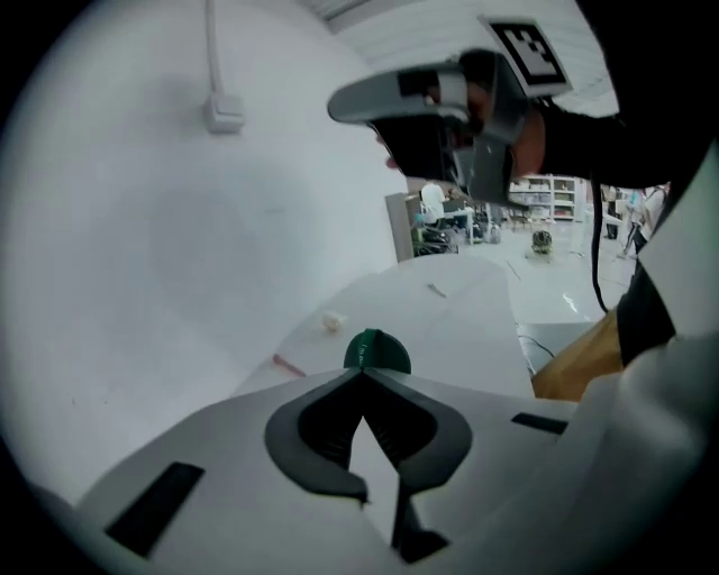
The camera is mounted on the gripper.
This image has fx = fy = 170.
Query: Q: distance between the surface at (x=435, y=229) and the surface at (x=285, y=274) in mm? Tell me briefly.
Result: Approximately 1445 millimeters.
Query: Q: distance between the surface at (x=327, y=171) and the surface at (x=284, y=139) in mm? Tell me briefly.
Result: Approximately 208 millimeters.
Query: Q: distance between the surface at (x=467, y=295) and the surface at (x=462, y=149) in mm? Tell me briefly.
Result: Approximately 381 millimeters.
